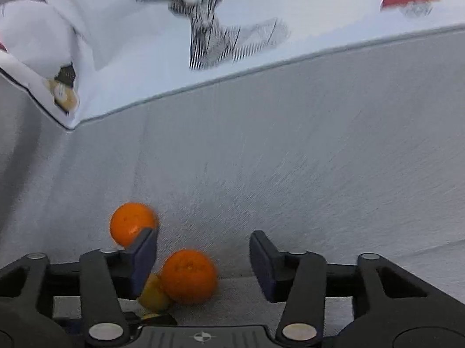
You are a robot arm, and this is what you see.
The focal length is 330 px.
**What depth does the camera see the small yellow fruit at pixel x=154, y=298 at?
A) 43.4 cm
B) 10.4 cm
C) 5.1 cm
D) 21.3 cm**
D)

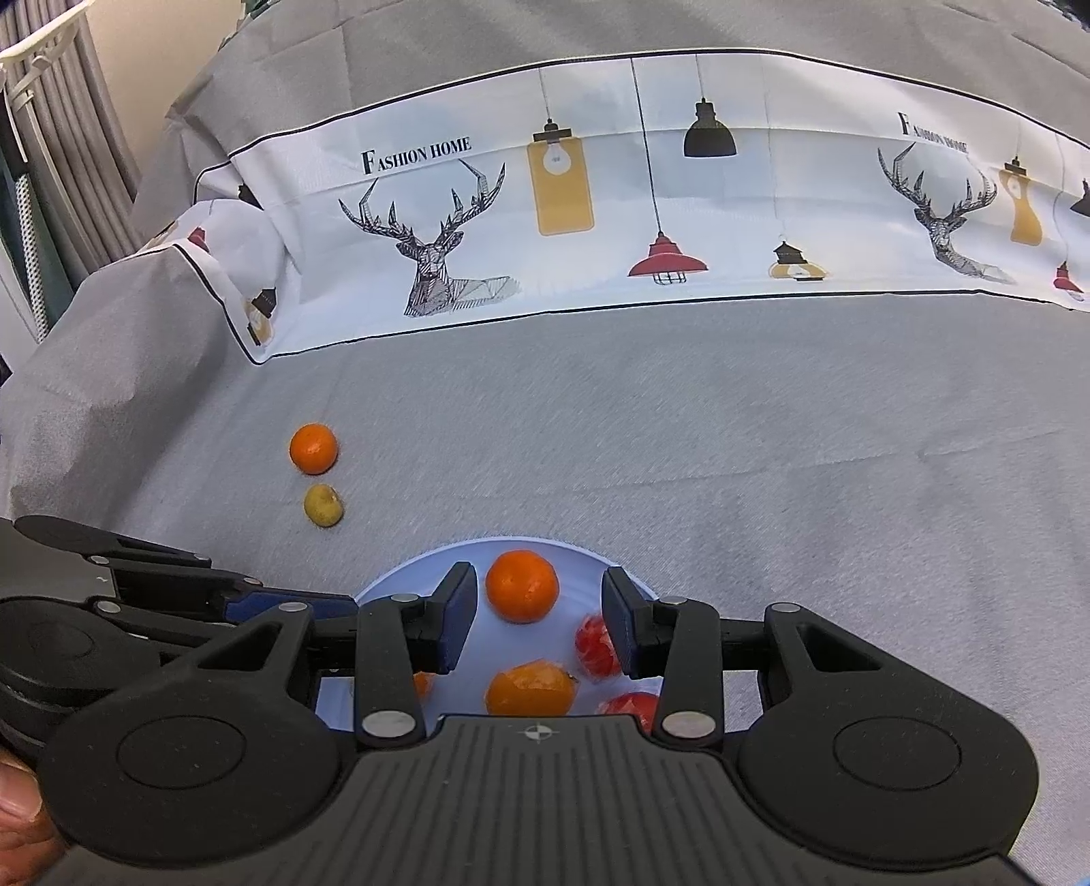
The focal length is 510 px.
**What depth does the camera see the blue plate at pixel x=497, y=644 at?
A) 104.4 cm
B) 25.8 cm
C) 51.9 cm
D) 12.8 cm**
B)

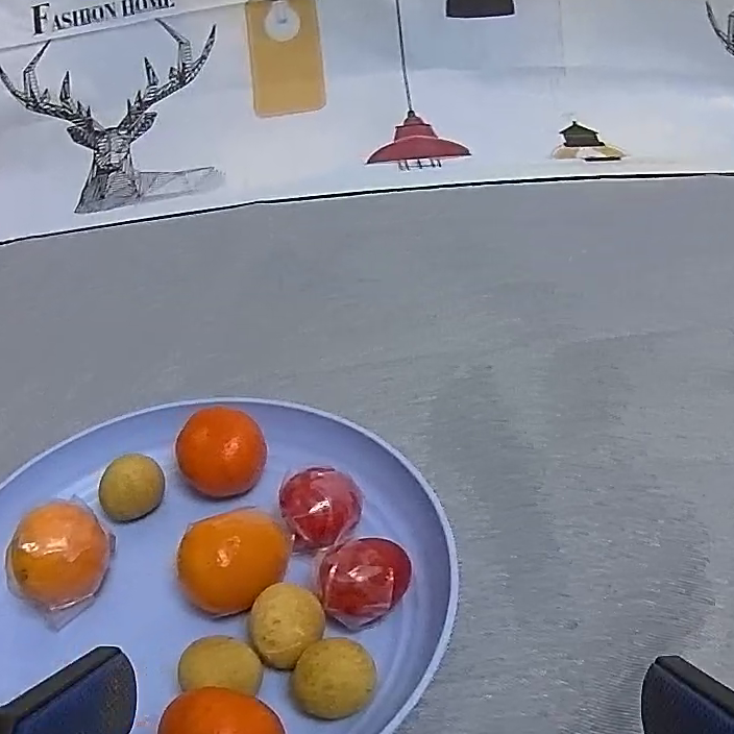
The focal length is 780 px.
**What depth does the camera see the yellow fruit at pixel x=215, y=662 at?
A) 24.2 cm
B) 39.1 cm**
A)

